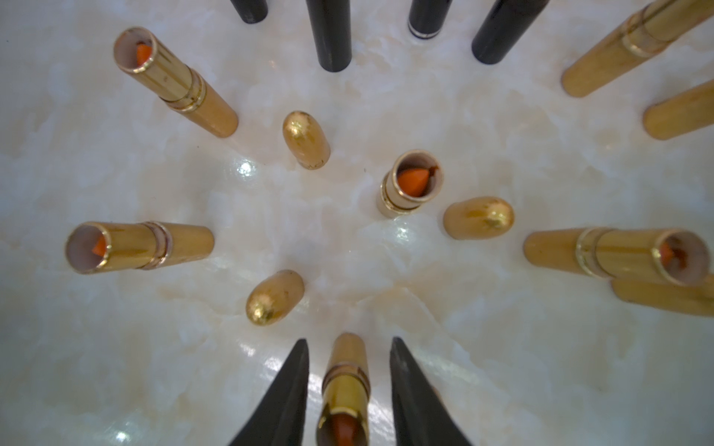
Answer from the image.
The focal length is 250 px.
Check the distance from my fingertips to the uncapped gold lipstick at <346, 381>. [m] Just the number.
0.009
